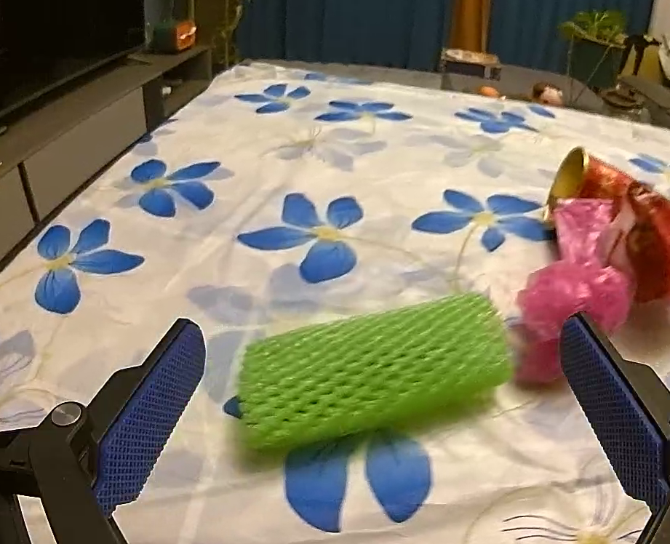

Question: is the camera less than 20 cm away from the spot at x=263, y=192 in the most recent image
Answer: no

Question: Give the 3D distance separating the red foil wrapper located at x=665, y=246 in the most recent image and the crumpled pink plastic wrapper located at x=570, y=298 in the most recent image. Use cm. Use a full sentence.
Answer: The crumpled pink plastic wrapper located at x=570, y=298 in the most recent image lies at a distance from the red foil wrapper located at x=665, y=246 in the most recent image of about 8 cm.

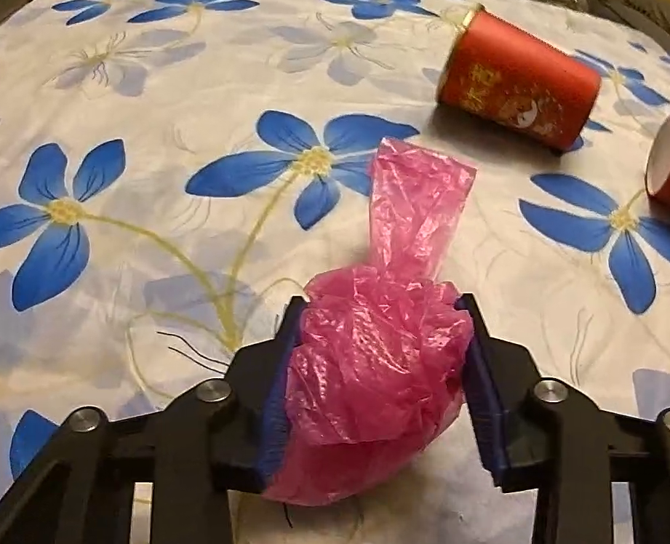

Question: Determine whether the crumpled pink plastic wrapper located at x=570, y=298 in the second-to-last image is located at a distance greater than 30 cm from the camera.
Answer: no

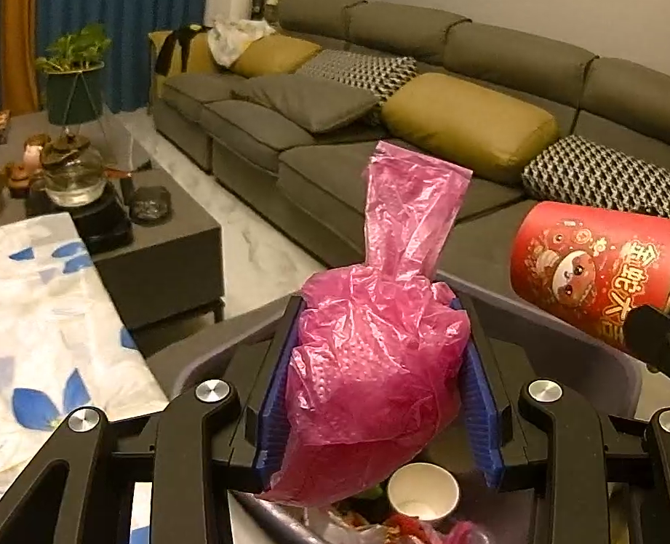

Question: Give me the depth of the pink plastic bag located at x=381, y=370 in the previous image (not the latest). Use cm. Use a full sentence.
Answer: The pink plastic bag located at x=381, y=370 in the previous image (not the latest) sits 10 cm from the camera.

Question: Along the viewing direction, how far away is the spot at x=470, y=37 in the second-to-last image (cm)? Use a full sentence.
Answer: The camera depth at the spot at x=470, y=37 in the second-to-last image is 19 cm.

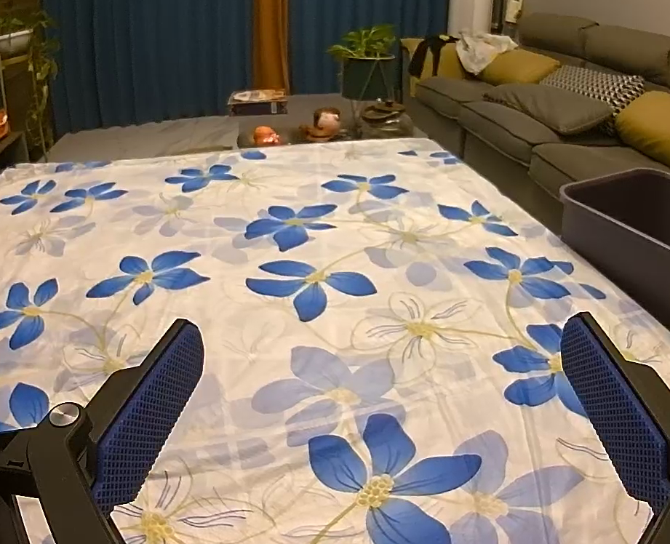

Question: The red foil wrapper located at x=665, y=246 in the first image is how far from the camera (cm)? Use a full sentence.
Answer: From where the picture was taken, the red foil wrapper located at x=665, y=246 in the first image is about 20 cm away.

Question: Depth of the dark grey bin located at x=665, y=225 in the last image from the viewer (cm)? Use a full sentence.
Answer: The camera sees the dark grey bin located at x=665, y=225 in the last image at a depth of 50 cm.

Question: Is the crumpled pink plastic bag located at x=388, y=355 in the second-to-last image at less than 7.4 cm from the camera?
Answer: no

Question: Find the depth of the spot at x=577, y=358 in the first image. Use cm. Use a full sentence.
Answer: In camera coordinates, the spot at x=577, y=358 in the first image has a depth of 10 cm.

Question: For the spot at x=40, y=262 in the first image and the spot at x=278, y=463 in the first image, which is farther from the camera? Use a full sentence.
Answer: Of the spot at x=40, y=262 in the first image and the spot at x=278, y=463 in the first image, the one with the larger depth is the spot at x=40, y=262 in the first image.

